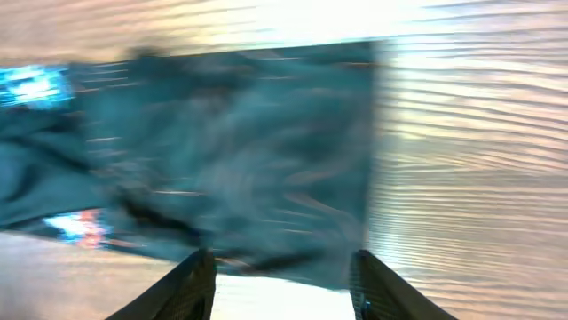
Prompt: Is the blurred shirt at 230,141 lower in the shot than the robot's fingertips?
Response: No.

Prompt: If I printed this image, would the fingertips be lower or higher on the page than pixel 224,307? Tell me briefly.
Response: In the image, the fingertips appear higher than pixel 224,307.

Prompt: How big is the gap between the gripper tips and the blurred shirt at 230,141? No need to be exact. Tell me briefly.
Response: 152 millimeters in a straight line.

